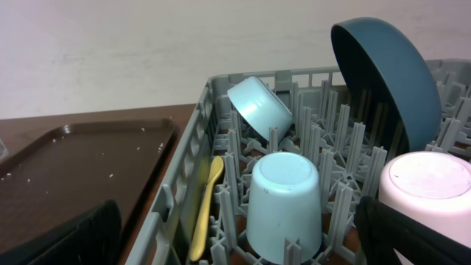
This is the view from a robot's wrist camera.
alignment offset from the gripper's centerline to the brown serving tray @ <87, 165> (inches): left 10.3 / down 6.3
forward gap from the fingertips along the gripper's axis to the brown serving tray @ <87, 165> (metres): 0.286
